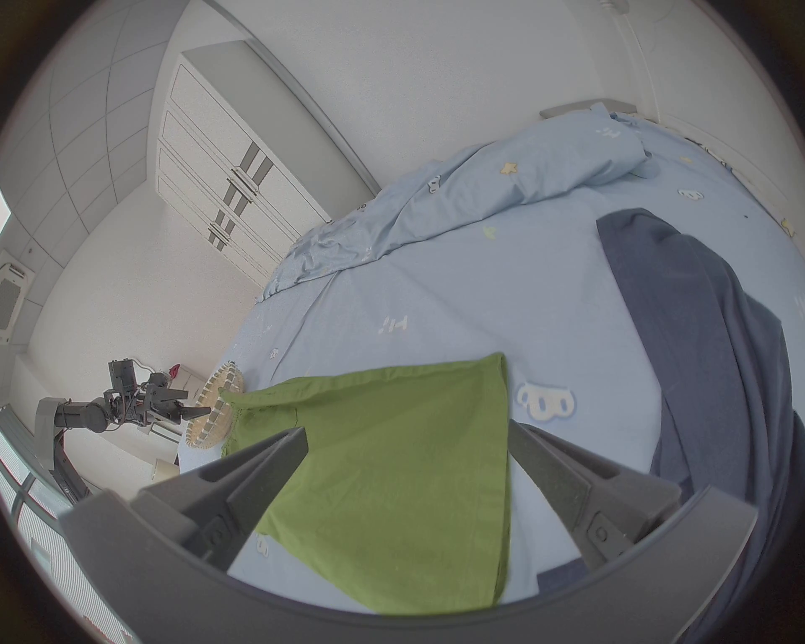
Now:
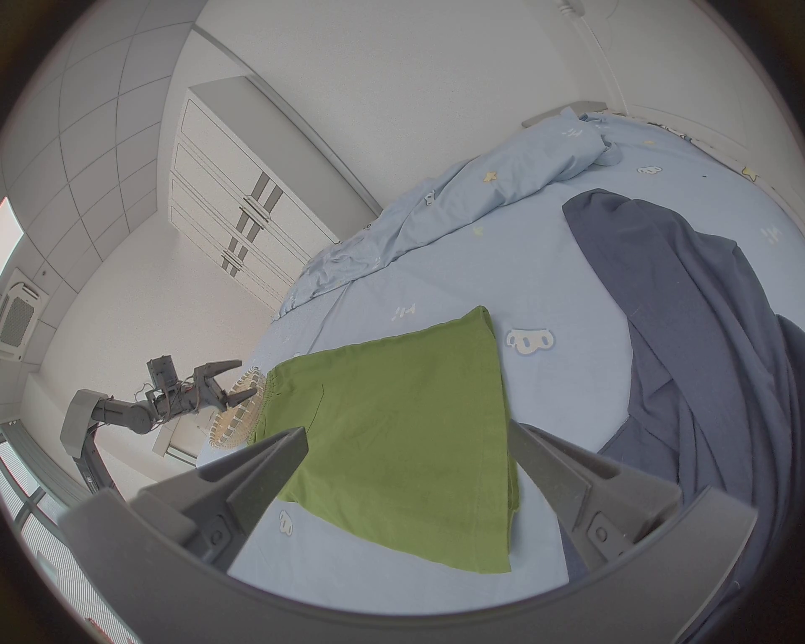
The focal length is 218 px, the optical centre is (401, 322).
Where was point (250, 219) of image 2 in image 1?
[238, 192]
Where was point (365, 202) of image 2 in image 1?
[362, 179]
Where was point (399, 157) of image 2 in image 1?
[403, 134]
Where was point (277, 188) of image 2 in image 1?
[267, 159]
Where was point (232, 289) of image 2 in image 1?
[219, 264]
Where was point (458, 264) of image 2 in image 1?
[463, 274]
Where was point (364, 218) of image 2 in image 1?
[360, 195]
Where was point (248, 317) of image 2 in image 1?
[235, 293]
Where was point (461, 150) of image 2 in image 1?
[471, 133]
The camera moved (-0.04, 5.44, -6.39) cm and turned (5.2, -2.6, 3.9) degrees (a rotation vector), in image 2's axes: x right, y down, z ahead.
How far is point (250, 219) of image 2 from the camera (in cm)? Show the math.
Match in image 1: (238, 192)
Lens distortion: too large to triangulate
Depth ≈ 129.1 cm
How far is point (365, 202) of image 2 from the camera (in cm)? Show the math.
Match in image 1: (362, 179)
Lens distortion: too large to triangulate
Depth ≈ 154.6 cm
